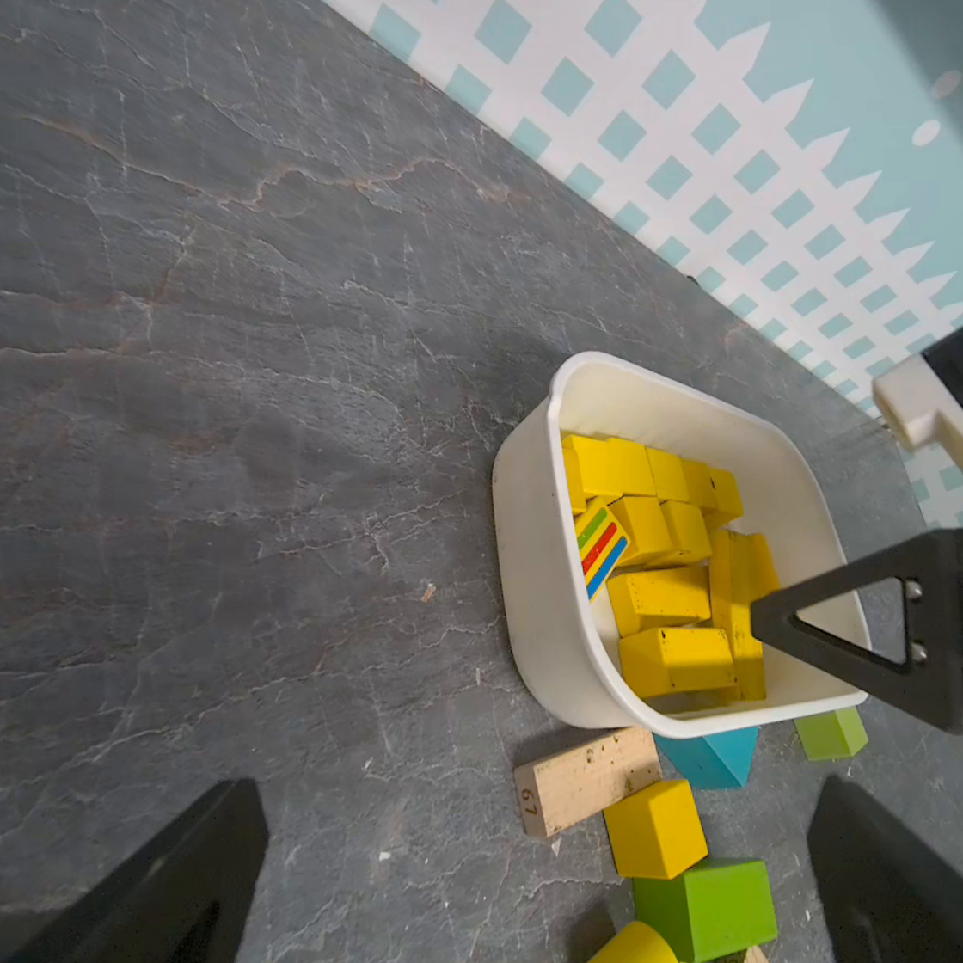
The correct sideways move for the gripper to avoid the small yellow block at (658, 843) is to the left.
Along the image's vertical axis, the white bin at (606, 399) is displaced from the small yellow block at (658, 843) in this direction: up.
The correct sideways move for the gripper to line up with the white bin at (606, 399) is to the right.
